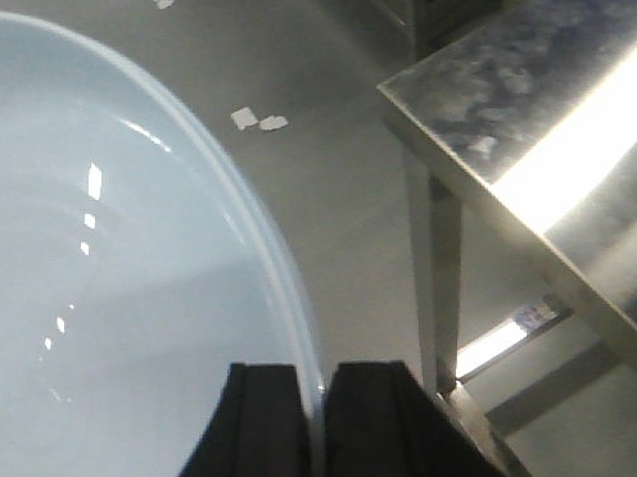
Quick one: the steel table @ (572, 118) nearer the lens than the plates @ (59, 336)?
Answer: no
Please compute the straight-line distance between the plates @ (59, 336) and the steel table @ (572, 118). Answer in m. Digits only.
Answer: 0.339
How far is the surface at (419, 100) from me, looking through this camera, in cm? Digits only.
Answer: 44.1
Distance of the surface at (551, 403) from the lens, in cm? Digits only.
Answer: 110.8
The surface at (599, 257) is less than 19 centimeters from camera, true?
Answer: no
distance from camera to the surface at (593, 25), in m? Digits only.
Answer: 0.441
